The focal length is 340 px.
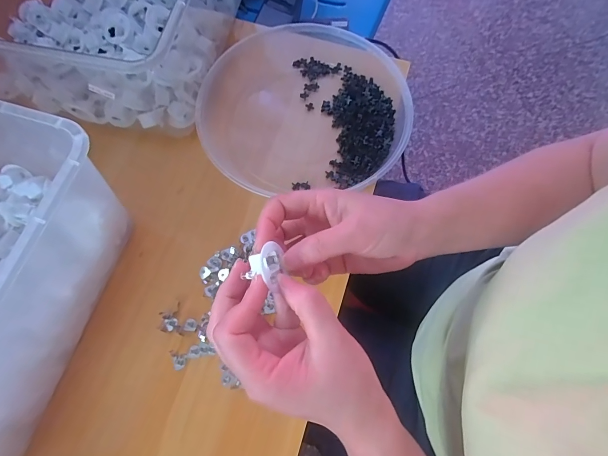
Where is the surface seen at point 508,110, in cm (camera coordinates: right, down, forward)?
(69.8, -40.3, 114.9)

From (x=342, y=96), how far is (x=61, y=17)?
15.70 inches

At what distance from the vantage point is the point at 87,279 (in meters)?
0.314

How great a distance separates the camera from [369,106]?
39.9 centimetres

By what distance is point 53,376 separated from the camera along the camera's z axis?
12.23 inches

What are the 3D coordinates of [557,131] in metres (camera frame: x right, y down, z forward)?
(0.862, -0.328, 1.145)

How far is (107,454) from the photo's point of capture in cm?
30.9

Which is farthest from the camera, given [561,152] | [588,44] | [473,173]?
[588,44]

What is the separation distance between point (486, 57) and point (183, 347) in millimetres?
1453

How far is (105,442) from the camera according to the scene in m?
0.312

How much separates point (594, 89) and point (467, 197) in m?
1.520

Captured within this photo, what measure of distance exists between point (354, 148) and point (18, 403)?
0.399 m

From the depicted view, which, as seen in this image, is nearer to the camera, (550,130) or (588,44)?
(550,130)

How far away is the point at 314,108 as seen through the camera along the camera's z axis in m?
0.417

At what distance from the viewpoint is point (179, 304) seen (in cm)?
34.3

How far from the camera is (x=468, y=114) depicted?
43.52 inches

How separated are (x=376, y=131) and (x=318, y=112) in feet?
0.262

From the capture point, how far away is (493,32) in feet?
4.423

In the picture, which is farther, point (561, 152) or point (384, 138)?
point (384, 138)

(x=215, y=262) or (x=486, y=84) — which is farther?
(x=486, y=84)

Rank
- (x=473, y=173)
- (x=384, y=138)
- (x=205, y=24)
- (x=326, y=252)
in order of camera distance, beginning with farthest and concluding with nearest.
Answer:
(x=473, y=173) > (x=205, y=24) > (x=384, y=138) > (x=326, y=252)

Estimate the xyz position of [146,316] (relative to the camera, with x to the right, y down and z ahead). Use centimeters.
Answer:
(-16.2, 9.1, 34.6)

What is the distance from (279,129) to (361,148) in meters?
0.103
